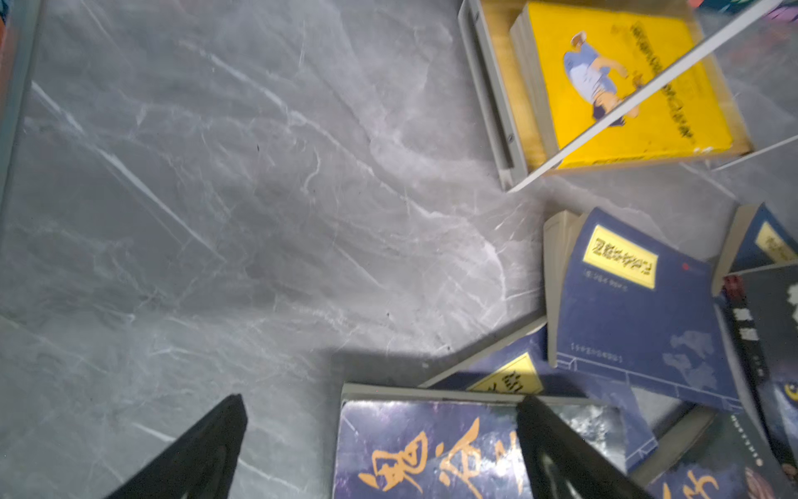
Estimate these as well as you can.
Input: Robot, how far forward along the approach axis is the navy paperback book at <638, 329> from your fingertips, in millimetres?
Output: 132 mm
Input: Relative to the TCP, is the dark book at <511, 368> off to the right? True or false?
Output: true
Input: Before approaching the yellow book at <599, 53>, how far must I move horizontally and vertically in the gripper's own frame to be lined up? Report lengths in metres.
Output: right by 0.211 m and up by 0.128 m
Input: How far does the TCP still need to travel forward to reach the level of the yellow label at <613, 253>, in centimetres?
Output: 16.0 cm
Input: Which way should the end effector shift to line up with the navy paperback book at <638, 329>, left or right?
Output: right
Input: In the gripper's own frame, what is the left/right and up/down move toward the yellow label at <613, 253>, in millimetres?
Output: right by 211 mm and down by 25 mm
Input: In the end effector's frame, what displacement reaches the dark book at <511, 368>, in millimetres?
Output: right by 108 mm, down by 94 mm and forward by 102 mm
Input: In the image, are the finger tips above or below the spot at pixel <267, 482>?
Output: above
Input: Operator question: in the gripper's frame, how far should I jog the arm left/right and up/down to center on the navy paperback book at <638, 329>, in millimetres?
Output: right by 234 mm and down by 83 mm
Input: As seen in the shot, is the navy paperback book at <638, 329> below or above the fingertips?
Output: above
